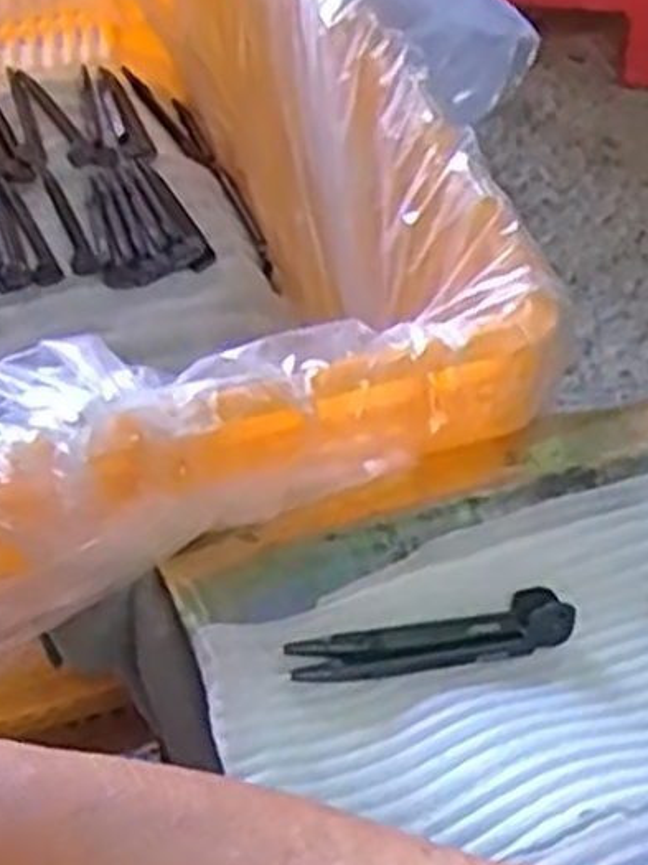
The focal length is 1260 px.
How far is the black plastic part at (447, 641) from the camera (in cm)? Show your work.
Edges: (290, 676), (575, 610)
True size ≈ 9.9 cm
Size in pixels = √((575 - 290)² + (676 - 610)²) = 293 px
Depth = focal length × true size / size in pixels = 1260 × 9.9 / 293 = 42.6 cm
